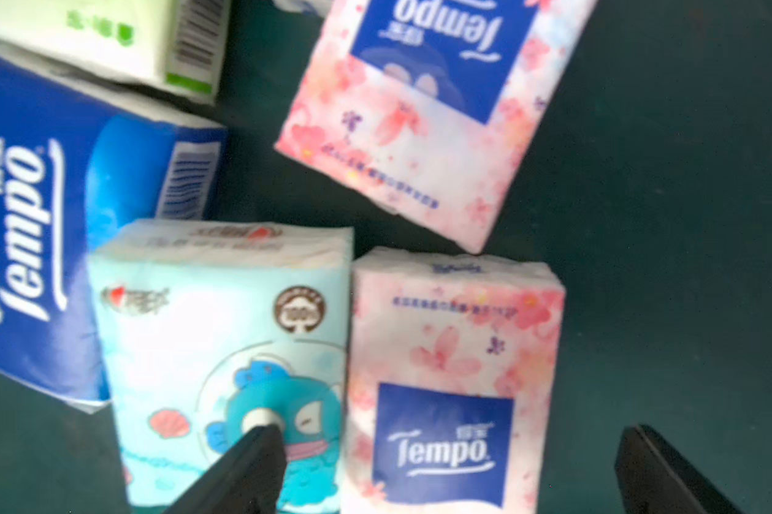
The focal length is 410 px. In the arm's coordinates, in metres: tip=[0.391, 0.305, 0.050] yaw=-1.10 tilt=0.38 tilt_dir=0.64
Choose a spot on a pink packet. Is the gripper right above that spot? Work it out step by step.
Pink packet: pixel (451, 346)
Going straight down, the gripper lands at: (455, 441)
Gap right in the image ≈ -0.001 m
Gap up in the image ≈ 0.023 m
Image right, in the arm's axes = (cos(yaw), sin(yaw)) = (cos(-1.10), sin(-1.10)) = (0.454, -0.891)
Image up, in the arm's axes = (-sin(yaw), cos(yaw)) = (0.891, 0.454)
Move = gap right × image right + gap up × image up = -0.001 × (0.454, -0.891) + 0.023 × (0.891, 0.454) = (0.020, 0.011) m
Goal = tip + move = (0.391, 0.305) + (0.020, 0.011) = (0.411, 0.316) m
Length of the move = √(0.020² + 0.011²) = 0.023 m
Lined up (within 0.02 m)? 0.023 ≥ 0.02, so no
